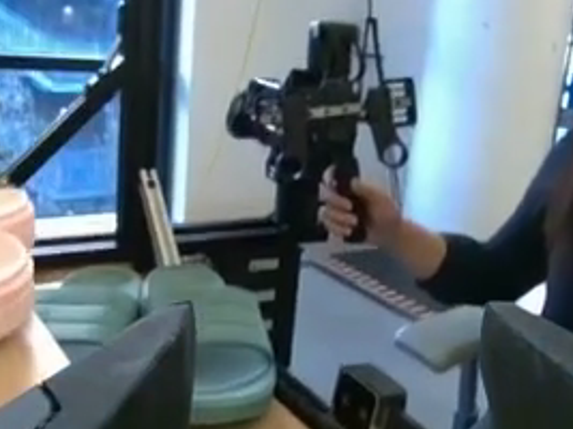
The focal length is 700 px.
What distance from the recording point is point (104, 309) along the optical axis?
0.56 meters

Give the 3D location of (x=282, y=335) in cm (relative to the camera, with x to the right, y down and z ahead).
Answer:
(-0.6, 17.0, 97.8)

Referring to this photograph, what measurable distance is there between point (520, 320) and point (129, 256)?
0.77 metres

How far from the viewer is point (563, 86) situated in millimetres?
3837

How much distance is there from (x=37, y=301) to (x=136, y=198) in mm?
282

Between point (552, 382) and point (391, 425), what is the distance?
1.378 ft

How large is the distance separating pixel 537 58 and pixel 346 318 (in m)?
1.77

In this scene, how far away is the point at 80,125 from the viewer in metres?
0.78

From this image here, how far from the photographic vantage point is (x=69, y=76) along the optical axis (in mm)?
3440

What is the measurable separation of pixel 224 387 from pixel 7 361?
26.8cm

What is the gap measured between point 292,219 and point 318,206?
0.159 feet

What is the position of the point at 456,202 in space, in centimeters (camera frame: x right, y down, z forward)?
(94.9, -6.6, 390.6)

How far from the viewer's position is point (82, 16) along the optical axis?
3.43 meters

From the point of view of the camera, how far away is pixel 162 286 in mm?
628

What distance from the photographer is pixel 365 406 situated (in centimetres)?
48.9

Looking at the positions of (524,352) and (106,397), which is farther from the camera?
(524,352)

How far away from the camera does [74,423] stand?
0.07 metres

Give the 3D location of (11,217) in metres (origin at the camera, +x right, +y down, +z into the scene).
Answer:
(-0.140, 0.002, 0.353)

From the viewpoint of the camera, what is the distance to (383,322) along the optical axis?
10.334ft
